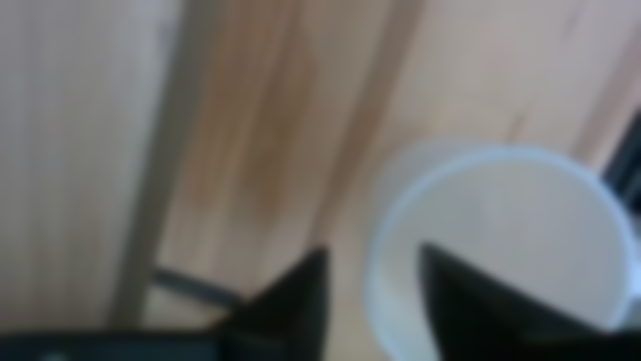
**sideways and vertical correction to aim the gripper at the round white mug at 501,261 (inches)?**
right by 3.1 / down by 1.8

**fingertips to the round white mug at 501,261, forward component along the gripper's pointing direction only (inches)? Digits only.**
3.0

